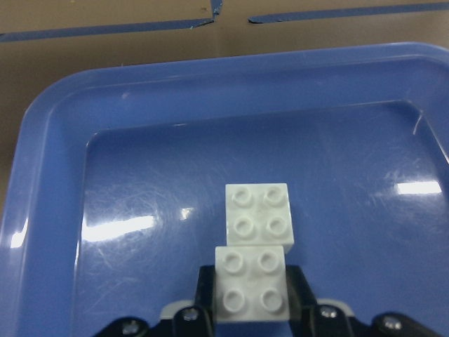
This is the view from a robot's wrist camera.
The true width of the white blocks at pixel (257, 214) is 3.2 centimeters.
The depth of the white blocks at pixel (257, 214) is 15.9 centimeters.
